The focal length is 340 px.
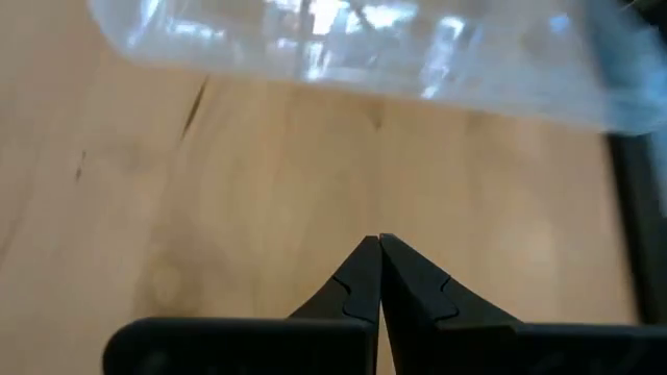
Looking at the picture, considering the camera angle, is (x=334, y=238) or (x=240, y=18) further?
(x=240, y=18)

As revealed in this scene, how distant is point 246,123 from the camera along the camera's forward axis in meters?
0.160

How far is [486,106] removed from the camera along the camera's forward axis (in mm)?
193

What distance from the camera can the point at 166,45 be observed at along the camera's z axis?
0.164 m

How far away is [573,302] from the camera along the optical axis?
0.167m

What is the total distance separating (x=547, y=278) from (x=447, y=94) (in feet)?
0.362

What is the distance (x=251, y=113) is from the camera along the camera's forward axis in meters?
0.162

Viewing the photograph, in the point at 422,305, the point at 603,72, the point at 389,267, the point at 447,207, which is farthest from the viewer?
the point at 603,72

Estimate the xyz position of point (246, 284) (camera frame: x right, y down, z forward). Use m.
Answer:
(-0.037, 0.039, 0.139)

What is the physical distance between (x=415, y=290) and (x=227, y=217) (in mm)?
100

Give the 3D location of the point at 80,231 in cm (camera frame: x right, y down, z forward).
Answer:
(-10.1, 1.6, 13.2)

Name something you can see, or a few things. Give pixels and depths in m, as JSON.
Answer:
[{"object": "lid", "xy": [364, 42], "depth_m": 0.189}]

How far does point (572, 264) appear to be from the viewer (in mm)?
174

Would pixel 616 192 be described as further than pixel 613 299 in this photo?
Yes

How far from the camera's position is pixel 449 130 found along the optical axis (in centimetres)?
18.3

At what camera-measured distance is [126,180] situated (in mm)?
142

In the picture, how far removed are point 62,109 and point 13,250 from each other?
0.061 meters

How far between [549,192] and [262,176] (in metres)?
0.155
